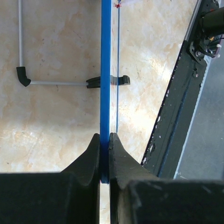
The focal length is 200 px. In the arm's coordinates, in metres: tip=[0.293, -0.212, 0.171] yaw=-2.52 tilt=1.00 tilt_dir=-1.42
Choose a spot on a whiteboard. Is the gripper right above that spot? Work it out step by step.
Whiteboard: at (105, 56)
Where the gripper would land: (39, 124)
Gap right in the image: about -0.015 m, after correcting for the viewing angle (in raw pixels, the point is right of the landing spot)
Gap up in the image: about 0.053 m
Image right, in the arm's axes = (cos(yaw), sin(yaw)) = (cos(-2.52), sin(-2.52)) = (-0.813, -0.582)
Image up, in the arm's axes = (-sin(yaw), cos(yaw)) = (0.582, -0.813)
Move = gap right * image right + gap up * image up = -0.015 * (-0.813, -0.582) + 0.053 * (0.582, -0.813) = (0.043, -0.034) m
Goal = tip + move = (0.293, -0.212) + (0.043, -0.034) = (0.336, -0.246) m
Distance to move = sqrt(0.043^2 + (-0.034)^2) = 0.055 m
Lined up (within 0.02 m)? 0.055 >= 0.02, so no
